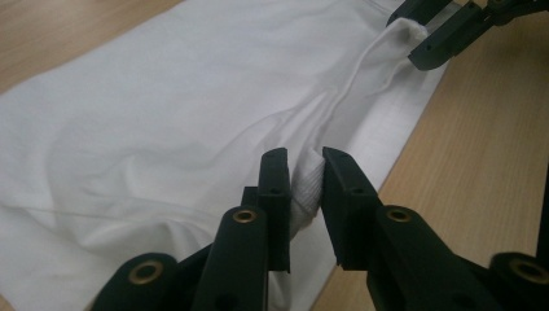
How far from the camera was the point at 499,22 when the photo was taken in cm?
15.7

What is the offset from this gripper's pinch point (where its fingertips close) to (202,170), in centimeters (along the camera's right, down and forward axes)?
(-5.1, 0.1, 4.6)

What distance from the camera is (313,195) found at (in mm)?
94

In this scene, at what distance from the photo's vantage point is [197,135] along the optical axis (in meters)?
0.172

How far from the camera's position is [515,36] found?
0.237 metres

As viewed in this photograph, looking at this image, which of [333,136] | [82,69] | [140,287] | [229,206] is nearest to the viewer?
[140,287]

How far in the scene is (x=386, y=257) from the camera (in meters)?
0.060

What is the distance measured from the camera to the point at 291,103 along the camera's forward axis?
0.188 metres

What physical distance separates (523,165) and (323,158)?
0.154 m

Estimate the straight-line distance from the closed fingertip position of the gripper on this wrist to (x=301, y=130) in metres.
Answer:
0.065

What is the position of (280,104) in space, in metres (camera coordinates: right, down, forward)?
(0.004, -0.034, 0.187)

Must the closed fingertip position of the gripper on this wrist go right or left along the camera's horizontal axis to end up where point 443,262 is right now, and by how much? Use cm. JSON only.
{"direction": "right", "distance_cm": 2.2}

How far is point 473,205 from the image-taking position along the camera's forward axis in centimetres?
15.5

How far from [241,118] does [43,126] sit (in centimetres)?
12.2

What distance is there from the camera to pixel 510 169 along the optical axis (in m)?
0.169

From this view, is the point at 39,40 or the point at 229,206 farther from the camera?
the point at 39,40

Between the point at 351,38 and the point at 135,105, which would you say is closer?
the point at 135,105

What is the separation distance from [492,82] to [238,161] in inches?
7.78

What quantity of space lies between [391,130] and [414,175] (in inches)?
1.29

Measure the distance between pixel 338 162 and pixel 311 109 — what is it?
0.316 ft

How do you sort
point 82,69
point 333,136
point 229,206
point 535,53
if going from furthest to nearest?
point 535,53
point 82,69
point 333,136
point 229,206

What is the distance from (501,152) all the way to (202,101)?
7.64 inches

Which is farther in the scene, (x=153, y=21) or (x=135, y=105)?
(x=153, y=21)

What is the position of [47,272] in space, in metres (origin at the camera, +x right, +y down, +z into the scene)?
(-0.105, 0.054, 0.129)

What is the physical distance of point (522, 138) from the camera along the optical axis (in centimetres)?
18.2

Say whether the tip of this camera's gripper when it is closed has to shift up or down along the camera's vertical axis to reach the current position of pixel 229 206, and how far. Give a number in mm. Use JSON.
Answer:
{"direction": "down", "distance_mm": 20}

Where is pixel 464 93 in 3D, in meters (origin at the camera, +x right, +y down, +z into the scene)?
(0.136, -0.044, 0.201)
